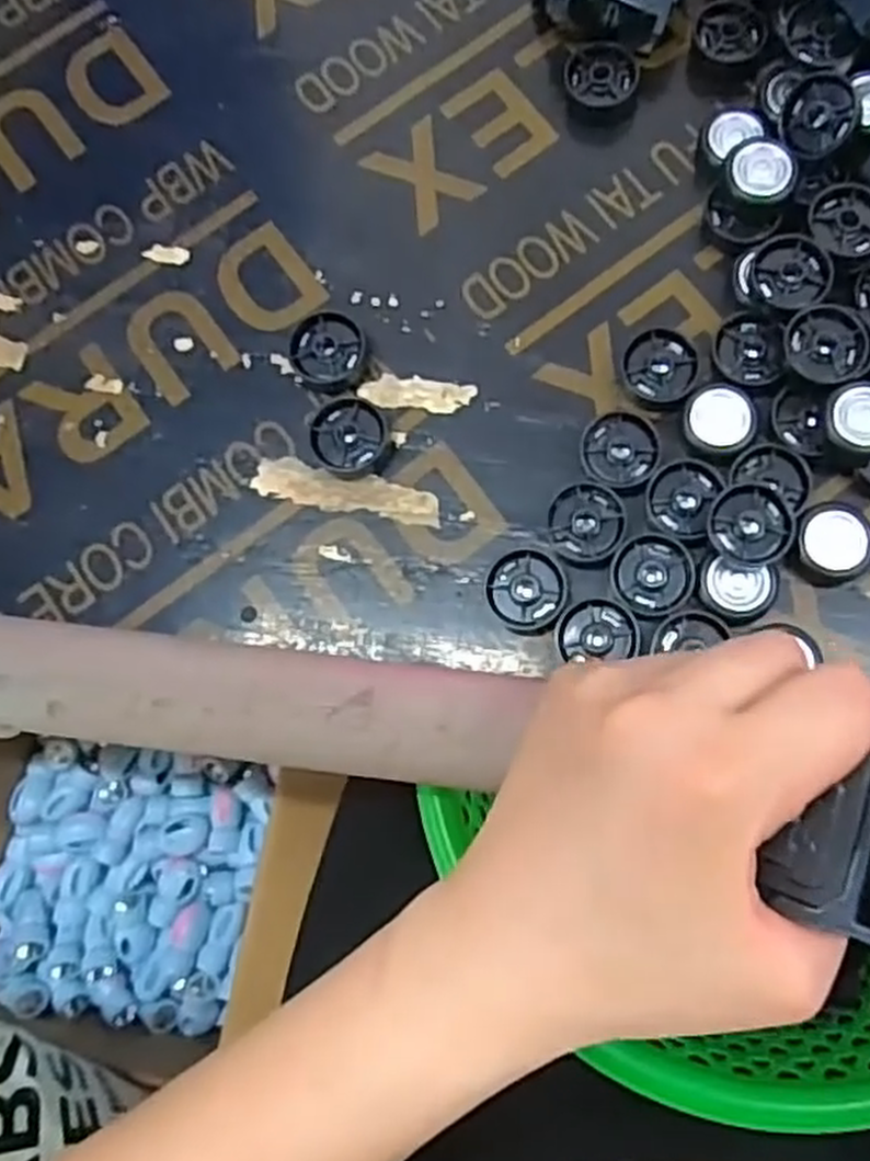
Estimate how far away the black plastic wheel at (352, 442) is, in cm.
27.3
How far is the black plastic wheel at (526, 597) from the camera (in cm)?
26.2
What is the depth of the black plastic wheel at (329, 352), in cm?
27.8
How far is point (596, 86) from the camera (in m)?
0.287
